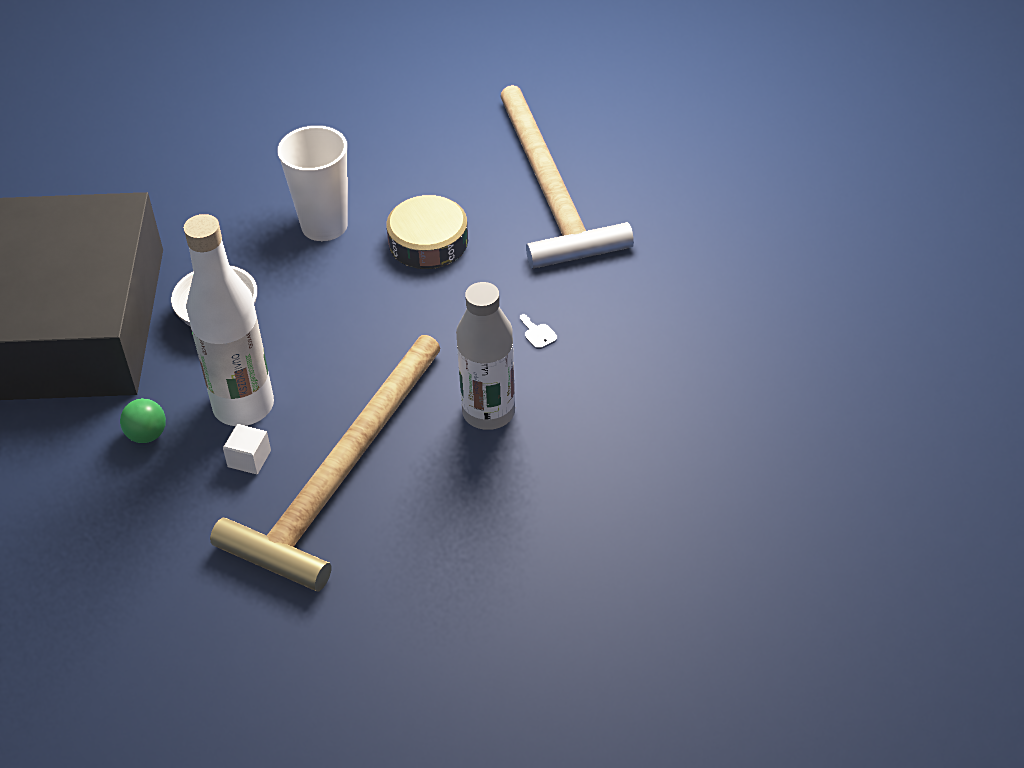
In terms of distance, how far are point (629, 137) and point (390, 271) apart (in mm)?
337

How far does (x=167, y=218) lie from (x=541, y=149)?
41.7 centimetres

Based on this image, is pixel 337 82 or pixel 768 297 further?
pixel 337 82

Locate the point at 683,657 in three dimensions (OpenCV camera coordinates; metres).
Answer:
(0.144, 0.230, 1.290)

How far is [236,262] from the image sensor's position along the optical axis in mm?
1626

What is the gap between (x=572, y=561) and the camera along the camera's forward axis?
1358mm

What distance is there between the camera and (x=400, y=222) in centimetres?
161.0

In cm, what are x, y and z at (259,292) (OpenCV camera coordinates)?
(-26.2, -9.5, 159.5)

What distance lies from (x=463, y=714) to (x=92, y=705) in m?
0.308

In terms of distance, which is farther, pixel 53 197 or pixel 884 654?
pixel 53 197

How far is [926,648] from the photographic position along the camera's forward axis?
1.290 m

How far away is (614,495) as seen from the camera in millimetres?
1406

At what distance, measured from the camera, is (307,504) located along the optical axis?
1377 millimetres

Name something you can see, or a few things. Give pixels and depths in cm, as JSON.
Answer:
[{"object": "ball", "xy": [142, 420], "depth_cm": 143.2}, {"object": "bottle", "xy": [485, 359], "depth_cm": 138.9}]

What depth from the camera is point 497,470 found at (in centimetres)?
142.9

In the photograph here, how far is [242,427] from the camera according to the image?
1432 millimetres

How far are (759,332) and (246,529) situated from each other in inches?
21.49

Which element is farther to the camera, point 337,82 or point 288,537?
point 337,82
